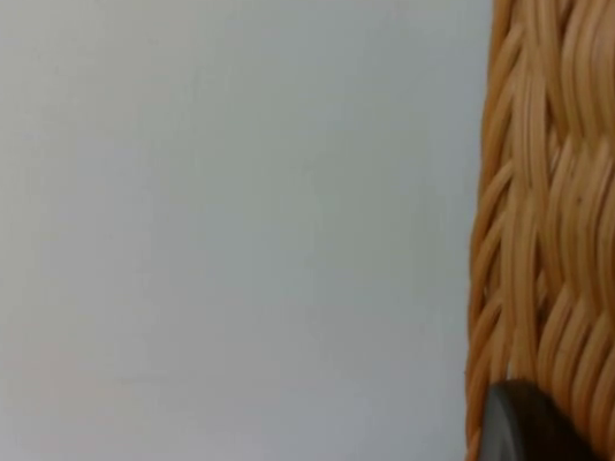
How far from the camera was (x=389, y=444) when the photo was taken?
25.2 cm

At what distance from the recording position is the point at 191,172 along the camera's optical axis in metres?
0.214

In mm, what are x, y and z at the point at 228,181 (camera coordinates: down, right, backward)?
(-15, -25, -219)

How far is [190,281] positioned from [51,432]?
58 millimetres

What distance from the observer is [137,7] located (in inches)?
8.04

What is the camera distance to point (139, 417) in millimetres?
214

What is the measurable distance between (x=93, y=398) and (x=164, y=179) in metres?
0.067

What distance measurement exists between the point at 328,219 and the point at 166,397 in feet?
0.249

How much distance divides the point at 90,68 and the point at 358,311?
11.6 cm

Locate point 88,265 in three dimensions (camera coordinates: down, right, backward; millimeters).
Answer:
(10, -63, -204)

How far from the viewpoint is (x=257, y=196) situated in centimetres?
22.3

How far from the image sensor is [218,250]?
0.721 feet

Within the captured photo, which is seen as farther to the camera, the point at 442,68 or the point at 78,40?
the point at 442,68

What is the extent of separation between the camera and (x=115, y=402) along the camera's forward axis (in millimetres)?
210

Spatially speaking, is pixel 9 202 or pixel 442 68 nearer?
pixel 9 202

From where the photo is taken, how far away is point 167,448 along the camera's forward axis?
0.218 meters

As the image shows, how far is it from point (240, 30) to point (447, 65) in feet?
0.246

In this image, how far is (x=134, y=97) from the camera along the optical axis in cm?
20.6

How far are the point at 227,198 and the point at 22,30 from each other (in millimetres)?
74

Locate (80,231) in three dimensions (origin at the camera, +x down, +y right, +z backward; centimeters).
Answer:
(0.0, -6.5, -20.2)

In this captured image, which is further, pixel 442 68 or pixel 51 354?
pixel 442 68
